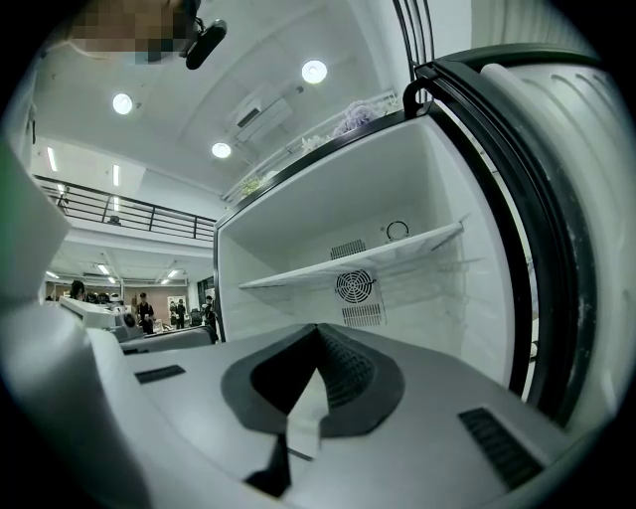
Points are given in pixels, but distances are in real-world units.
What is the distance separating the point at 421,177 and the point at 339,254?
0.243 metres

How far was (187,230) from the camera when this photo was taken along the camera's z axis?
3.376 m

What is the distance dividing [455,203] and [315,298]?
35.2cm

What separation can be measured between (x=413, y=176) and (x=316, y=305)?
350 mm

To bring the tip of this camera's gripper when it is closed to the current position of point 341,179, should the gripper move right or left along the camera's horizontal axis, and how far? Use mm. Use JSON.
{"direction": "right", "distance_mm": 36}

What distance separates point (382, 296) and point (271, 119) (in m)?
4.421

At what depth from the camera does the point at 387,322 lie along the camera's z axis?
289mm

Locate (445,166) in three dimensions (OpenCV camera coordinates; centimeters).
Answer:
(11.8, -7.8, 10.4)

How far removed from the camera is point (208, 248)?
391.5 centimetres

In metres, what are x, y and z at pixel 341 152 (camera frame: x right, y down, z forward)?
(0.025, -0.111, 0.151)

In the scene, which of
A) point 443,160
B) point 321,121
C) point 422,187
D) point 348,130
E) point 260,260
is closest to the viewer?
point 443,160

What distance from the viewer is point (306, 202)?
8.93 inches

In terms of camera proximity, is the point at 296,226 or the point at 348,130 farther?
the point at 296,226

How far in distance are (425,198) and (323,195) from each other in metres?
0.162

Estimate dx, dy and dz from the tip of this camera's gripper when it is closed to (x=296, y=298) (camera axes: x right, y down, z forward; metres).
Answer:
(-0.057, 0.083, 0.295)

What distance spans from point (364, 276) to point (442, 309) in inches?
7.03

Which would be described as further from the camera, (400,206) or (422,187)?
(400,206)

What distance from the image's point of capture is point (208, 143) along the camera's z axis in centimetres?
280.1

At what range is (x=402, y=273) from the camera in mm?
285

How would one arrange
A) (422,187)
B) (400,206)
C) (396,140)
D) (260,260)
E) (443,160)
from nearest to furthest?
(443,160) → (396,140) → (422,187) → (400,206) → (260,260)

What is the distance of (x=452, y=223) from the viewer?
0.416ft

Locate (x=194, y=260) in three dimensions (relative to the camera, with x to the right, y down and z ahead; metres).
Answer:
(-3.827, 0.336, 3.771)

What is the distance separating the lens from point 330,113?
120.90 inches

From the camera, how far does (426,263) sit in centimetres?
26.2

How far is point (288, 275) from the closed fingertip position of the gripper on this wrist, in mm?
112

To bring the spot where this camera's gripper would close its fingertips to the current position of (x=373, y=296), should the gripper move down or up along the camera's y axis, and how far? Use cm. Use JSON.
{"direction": "down", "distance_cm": 5.0}

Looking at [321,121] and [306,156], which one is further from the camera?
[321,121]
